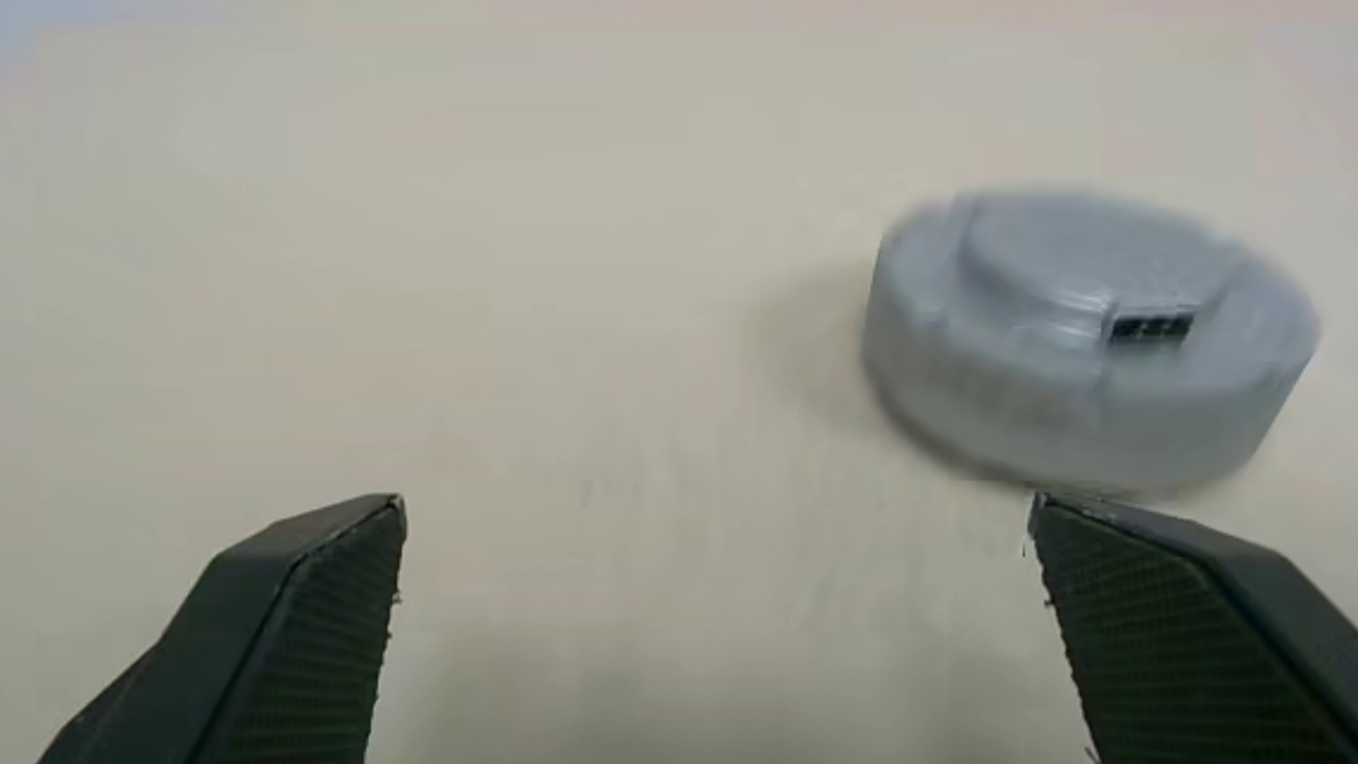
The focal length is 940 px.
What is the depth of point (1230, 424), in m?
0.174
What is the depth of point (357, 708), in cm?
8.6
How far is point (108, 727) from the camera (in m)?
0.060
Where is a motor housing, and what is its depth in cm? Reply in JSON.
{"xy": [1071, 382], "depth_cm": 17.1}
